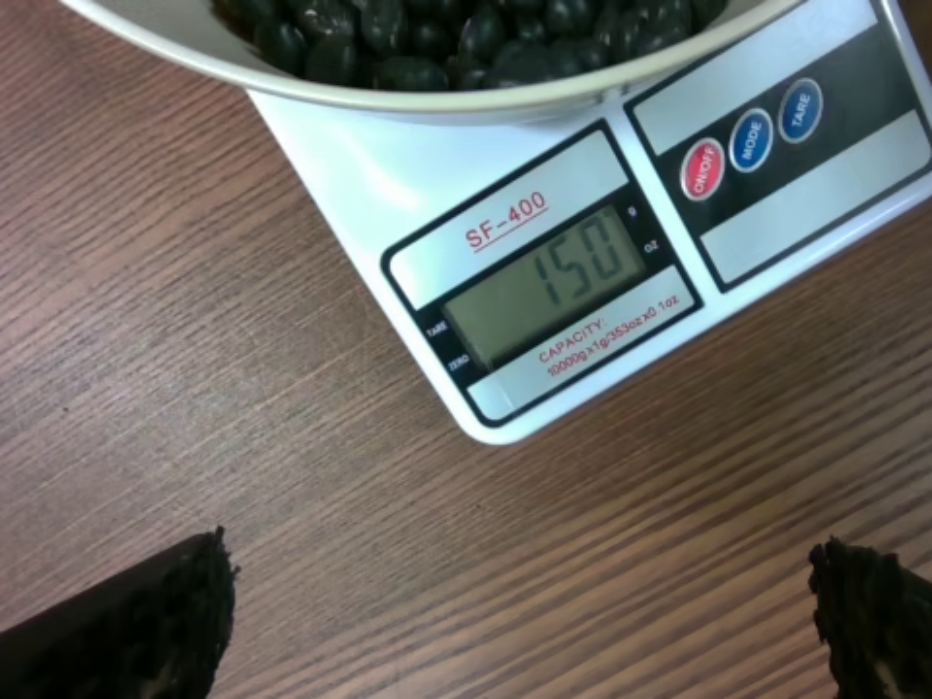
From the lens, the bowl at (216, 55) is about 8.0 centimetres away.
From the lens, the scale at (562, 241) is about 16.3 centimetres away.
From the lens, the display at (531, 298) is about 16.5 centimetres away.
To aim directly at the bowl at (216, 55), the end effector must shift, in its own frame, up.
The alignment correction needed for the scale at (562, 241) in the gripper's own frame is 0.6 centimetres right and 2.6 centimetres up.
